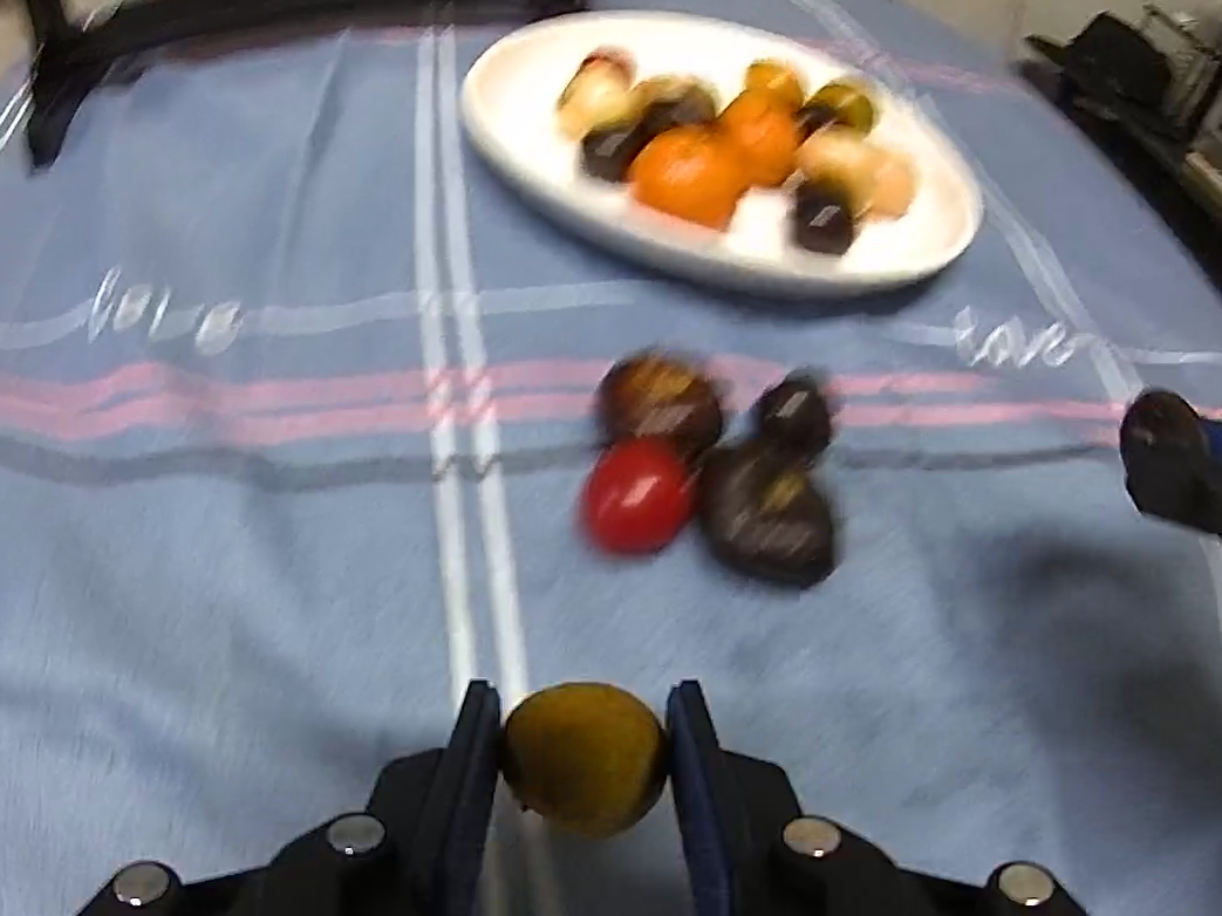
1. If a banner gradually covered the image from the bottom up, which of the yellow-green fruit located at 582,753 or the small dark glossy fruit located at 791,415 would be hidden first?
The yellow-green fruit.
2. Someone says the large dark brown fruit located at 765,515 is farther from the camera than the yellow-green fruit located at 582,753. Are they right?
Yes.
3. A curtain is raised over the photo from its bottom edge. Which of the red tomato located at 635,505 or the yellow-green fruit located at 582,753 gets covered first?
The yellow-green fruit.
